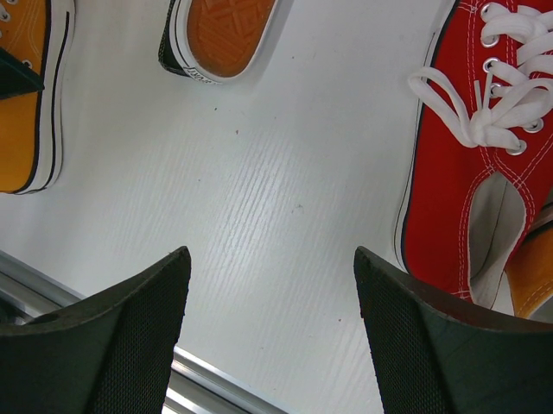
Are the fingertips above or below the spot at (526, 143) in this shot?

The fingertips appear below the spot at (526, 143) in the shot.

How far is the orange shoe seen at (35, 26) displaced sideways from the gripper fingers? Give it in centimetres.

It's 20.9 cm left.

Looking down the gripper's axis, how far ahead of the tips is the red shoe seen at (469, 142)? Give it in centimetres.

8.3 cm or so.

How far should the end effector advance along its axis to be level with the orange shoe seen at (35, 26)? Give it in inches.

Around 9.3 in forward.

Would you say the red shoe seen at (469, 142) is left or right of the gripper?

Hmm, right.

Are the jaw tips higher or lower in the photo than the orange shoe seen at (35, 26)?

In the photo, the jaw tips appear lower than the orange shoe seen at (35, 26).

